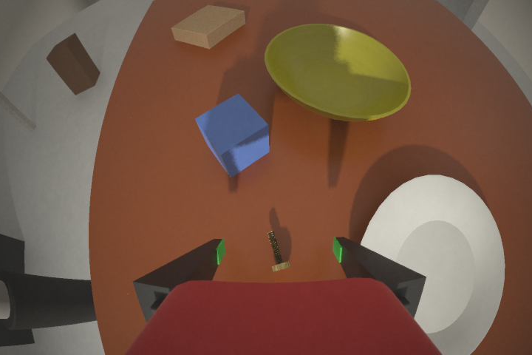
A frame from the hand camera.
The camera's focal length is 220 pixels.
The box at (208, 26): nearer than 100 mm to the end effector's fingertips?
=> no
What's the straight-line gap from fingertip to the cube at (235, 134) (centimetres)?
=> 8.9
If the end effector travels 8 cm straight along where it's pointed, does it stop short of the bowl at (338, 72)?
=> yes
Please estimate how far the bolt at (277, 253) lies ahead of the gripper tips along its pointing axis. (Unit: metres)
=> 0.014
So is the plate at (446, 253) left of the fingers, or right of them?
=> right
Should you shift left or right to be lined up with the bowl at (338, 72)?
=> right
